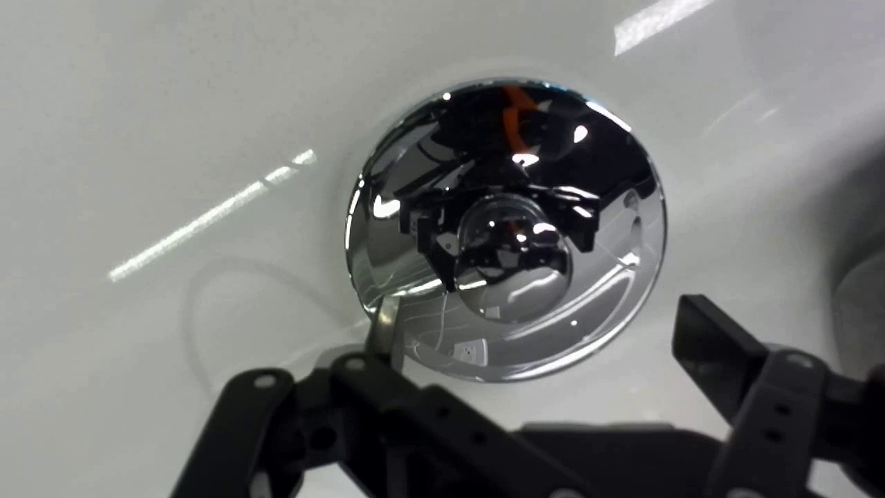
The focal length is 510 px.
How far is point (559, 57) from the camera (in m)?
0.190
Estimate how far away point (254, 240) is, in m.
0.219
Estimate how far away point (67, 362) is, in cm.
24.2
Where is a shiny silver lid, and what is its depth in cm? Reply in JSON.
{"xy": [508, 156], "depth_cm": 18.7}
